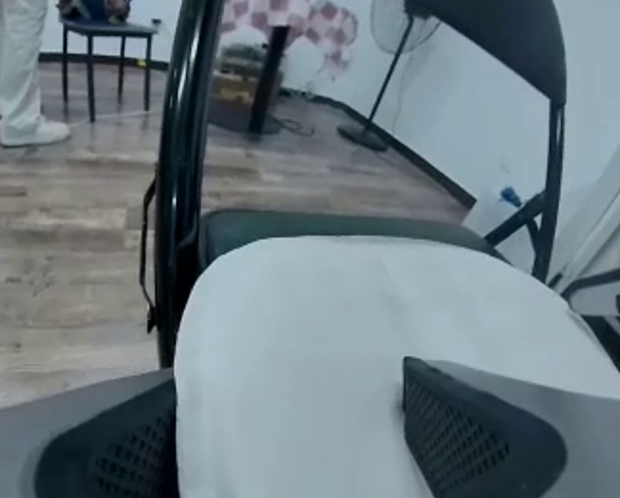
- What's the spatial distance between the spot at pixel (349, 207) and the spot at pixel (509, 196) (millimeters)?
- 799 millimeters
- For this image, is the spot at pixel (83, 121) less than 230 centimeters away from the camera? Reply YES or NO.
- YES
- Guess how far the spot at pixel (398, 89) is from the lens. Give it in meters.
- 2.072 meters
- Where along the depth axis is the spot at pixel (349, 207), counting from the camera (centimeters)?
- 116.1 centimeters
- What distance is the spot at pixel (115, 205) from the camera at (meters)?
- 0.733 meters
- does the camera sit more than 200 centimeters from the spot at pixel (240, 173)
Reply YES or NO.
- NO
